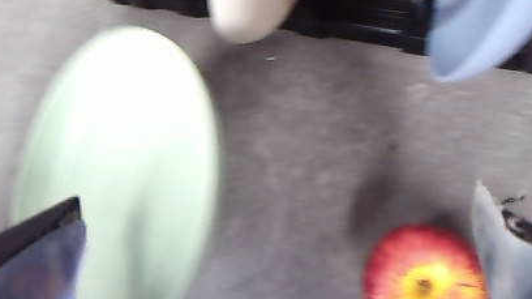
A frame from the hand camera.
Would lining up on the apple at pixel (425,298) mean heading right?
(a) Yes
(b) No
a
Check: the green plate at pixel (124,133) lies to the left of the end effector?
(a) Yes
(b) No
a
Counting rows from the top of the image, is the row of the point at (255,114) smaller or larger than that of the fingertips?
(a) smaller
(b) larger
a
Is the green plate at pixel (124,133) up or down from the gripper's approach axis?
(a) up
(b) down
b
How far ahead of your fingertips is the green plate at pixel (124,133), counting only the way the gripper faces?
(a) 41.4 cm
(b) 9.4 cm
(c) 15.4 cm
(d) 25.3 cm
d
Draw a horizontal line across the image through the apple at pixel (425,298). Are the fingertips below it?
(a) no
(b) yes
a
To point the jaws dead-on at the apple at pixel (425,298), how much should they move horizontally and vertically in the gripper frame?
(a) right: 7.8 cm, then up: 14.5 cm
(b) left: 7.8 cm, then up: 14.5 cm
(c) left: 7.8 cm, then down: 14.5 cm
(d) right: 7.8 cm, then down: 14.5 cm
d
